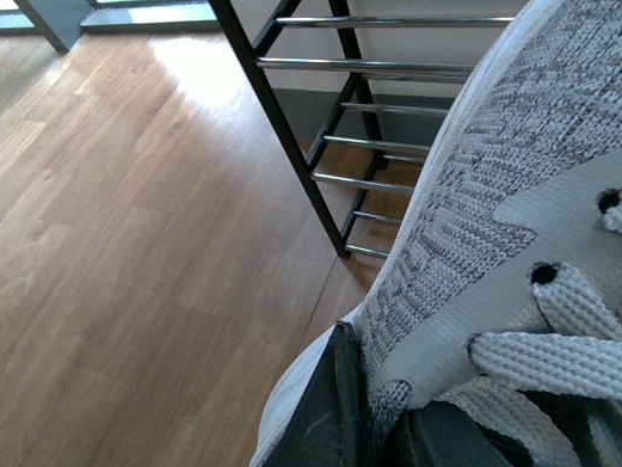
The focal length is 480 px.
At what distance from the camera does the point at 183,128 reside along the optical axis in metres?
1.120

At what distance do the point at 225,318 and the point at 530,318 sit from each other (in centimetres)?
73.3

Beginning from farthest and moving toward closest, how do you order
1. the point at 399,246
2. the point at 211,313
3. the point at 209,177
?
the point at 209,177 → the point at 211,313 → the point at 399,246

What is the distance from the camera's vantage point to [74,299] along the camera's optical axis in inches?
35.61

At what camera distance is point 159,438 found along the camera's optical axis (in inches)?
27.37

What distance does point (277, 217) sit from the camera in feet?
2.815

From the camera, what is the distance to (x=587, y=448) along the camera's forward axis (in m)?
0.077

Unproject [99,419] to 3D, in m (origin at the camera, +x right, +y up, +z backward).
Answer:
(-0.329, -0.290, -0.742)

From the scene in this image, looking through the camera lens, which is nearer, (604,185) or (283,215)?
(604,185)

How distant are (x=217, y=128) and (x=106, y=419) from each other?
2.081 feet

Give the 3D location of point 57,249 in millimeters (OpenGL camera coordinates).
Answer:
(-533, -33, -1008)

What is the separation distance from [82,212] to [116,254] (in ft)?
0.631

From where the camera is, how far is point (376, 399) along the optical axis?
76 millimetres

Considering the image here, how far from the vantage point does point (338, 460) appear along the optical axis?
62mm

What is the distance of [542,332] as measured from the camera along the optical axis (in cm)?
6.9

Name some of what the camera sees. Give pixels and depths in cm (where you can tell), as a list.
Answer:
- grey knit lace-up sneaker (559, 122)
- wooden plank floor (116, 240): 96.3 cm

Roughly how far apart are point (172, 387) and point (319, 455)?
2.400 feet

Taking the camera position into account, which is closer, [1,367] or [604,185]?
[604,185]
